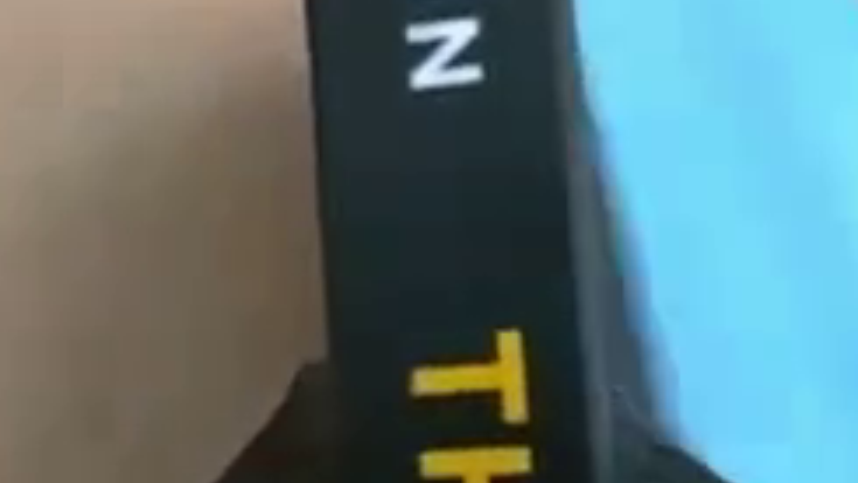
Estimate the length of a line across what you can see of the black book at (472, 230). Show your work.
Real size ≈ 1.4 cm
Endpoints: (328, 237), (590, 226)
Apparent size = √((590 − 328)² + (237 − 226)²) = 262 px
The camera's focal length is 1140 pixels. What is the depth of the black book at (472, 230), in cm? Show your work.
Distance = focal length × real size / apparent size = 1140 × 1.4 / 262 = 6.1 cm
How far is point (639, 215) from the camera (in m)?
0.225
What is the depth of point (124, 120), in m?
0.181
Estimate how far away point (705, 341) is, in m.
0.222
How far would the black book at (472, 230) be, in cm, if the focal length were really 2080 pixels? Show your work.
Distance = focal length × real size / apparent size = 2080 × 1.4 / 262 = 11.1 cm
